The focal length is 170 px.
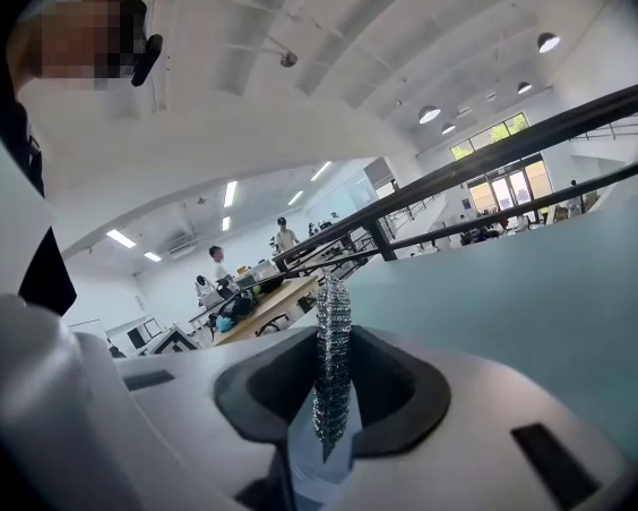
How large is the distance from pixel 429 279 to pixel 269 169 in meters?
2.619

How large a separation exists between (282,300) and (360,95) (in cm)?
500.3

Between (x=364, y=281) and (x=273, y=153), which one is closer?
(x=364, y=281)

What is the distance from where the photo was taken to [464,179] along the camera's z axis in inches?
17.32

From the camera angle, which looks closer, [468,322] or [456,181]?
[468,322]

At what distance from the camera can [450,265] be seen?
424 millimetres

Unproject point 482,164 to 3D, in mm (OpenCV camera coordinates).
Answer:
(530, -289, 366)

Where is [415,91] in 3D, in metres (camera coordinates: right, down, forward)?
(2.617, -4.557, 3.066)

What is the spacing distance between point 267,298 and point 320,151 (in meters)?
2.797

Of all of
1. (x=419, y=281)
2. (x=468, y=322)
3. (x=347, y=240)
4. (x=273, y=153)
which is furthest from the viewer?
(x=347, y=240)

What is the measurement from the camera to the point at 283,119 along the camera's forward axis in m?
2.489

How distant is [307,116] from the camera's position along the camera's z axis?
2.802 metres

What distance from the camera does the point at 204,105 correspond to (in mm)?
1752

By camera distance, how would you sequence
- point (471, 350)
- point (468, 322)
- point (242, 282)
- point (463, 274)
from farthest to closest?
point (242, 282) → point (463, 274) → point (468, 322) → point (471, 350)

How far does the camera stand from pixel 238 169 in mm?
2016

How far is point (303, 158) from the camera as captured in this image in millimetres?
2636

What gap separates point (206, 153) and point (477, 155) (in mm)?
2643

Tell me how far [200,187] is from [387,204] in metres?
2.196

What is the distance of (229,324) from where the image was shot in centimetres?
103.2

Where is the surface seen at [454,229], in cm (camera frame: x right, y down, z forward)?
(54.1, -9.8, 56.0)

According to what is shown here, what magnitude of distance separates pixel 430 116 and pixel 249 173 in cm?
390.0

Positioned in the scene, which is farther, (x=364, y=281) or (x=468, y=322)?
(x=364, y=281)

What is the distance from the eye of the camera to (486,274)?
29.4 cm
